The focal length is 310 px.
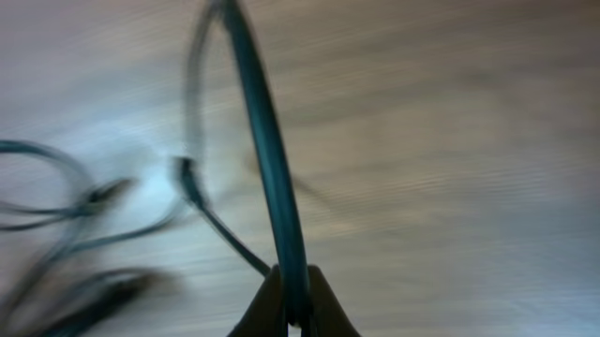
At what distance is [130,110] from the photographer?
30.6 centimetres

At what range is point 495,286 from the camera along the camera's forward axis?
0.243 m

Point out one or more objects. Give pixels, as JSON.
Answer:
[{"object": "single strand", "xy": [268, 168]}]

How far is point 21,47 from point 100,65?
0.342 ft

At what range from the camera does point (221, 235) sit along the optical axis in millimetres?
286

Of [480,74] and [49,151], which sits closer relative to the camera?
[480,74]

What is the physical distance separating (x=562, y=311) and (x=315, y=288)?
0.888 feet

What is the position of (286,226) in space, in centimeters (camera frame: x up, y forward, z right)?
(-1.4, 7.2, -0.3)

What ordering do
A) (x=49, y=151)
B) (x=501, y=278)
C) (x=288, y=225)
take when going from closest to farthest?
(x=288, y=225), (x=501, y=278), (x=49, y=151)

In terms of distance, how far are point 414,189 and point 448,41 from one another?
12.7cm

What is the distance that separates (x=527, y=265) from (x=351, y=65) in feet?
0.714

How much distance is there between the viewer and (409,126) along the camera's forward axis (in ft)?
0.843

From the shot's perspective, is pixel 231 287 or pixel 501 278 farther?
pixel 231 287

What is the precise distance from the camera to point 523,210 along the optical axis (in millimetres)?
240

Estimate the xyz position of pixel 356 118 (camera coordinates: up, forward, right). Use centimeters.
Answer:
(4.3, 26.5, 5.2)

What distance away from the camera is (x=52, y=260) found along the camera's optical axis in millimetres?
320

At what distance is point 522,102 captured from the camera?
24.1 cm

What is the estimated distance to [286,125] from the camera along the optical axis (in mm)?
276
